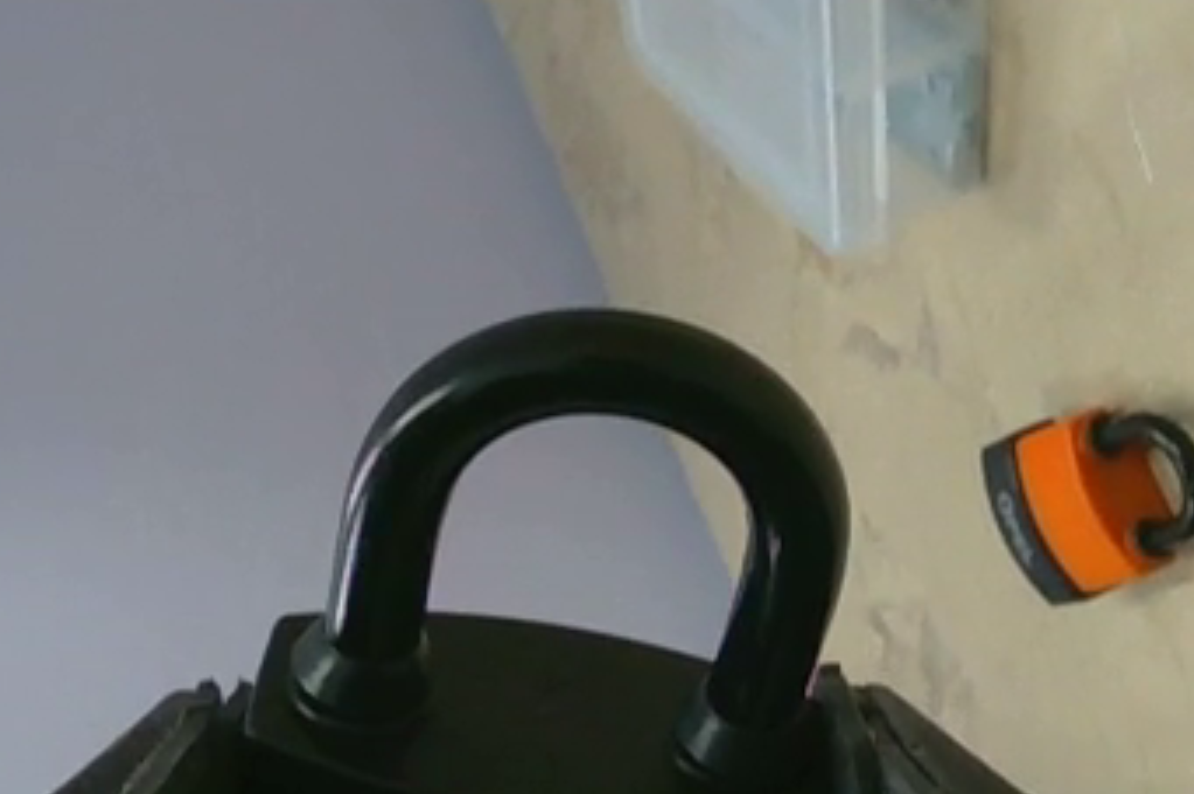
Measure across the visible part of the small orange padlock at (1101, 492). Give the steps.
Physical size ≈ 4.0 cm
Opposite edges: (1071, 418), (1135, 577)
Size in pixels = sqrt((1135 - 1071)^2 + (577 - 418)^2) = 171 px
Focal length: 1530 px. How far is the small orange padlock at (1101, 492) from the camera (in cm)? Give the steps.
Distance = focal length * physical size / size in pixels = 1530 * 4.0 / 171 = 35.8 cm
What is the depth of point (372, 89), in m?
0.819
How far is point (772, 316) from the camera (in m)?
0.574
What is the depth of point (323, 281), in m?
0.797
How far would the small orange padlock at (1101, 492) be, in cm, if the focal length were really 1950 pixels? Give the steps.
Distance = focal length * physical size / size in pixels = 1950 * 4.0 / 171 = 45.6 cm
